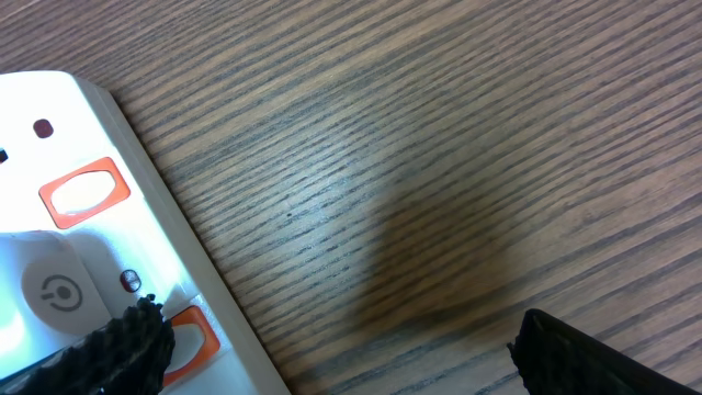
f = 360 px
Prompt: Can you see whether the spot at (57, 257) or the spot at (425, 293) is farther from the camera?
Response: The spot at (425, 293).

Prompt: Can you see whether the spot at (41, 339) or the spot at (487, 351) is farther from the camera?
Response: The spot at (487, 351).

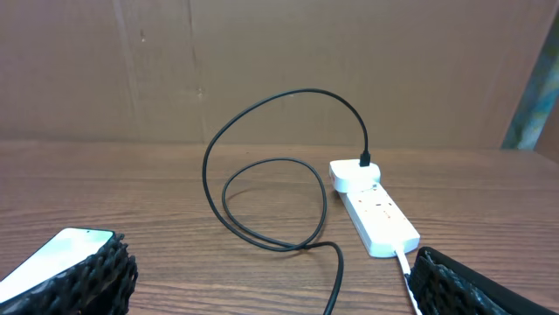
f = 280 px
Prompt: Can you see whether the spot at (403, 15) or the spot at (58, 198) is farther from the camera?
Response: The spot at (403, 15).

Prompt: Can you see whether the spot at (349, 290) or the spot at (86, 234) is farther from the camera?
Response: The spot at (86, 234).

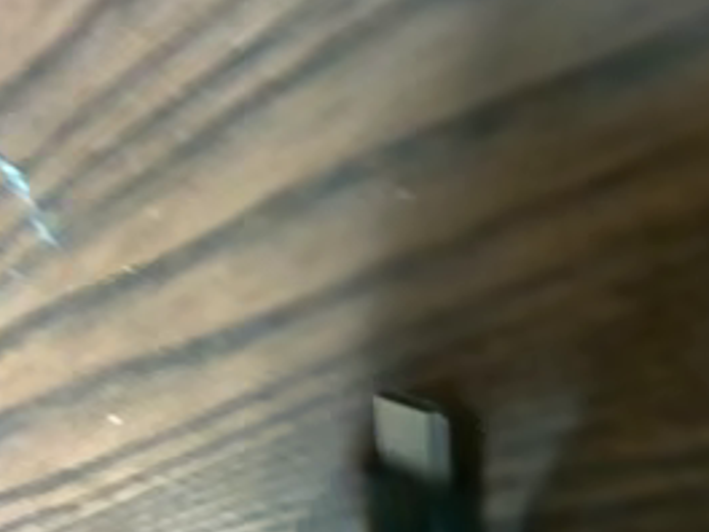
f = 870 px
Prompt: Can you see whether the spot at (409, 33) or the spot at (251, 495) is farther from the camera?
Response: The spot at (251, 495).

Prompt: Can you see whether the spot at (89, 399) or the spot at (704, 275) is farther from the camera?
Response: The spot at (89, 399).

